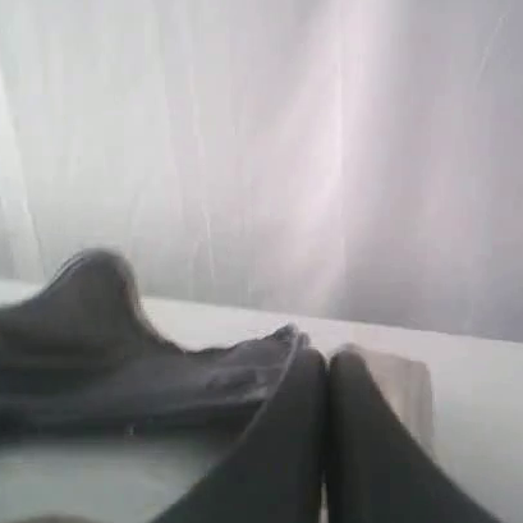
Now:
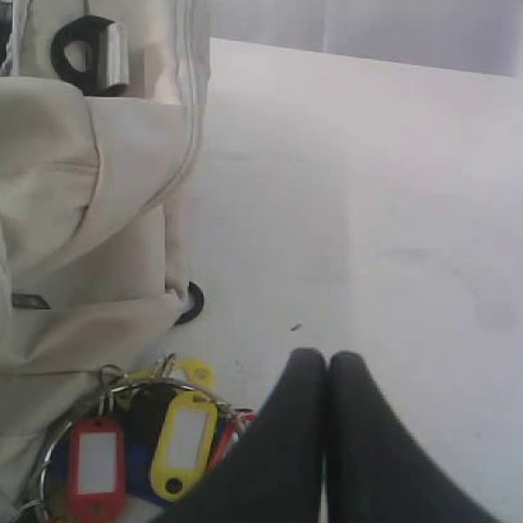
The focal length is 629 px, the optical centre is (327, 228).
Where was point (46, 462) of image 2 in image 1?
out of view
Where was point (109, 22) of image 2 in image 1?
hidden
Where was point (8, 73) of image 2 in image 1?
hidden
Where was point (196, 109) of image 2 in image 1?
hidden
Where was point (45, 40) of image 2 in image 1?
hidden
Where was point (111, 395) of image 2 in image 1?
out of view
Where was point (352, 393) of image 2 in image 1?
on the gripper
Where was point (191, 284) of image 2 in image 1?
out of view
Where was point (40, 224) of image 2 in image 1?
out of view
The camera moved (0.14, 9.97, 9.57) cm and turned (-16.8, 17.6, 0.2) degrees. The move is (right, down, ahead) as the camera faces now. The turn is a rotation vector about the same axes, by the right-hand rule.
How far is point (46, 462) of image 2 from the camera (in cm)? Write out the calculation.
Match in image 1: out of view, so can't triangulate
Depth by eye ≈ 24.1 cm
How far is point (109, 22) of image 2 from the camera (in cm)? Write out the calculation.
Match in image 1: hidden, so can't triangulate
Depth by eye ≈ 29.4 cm
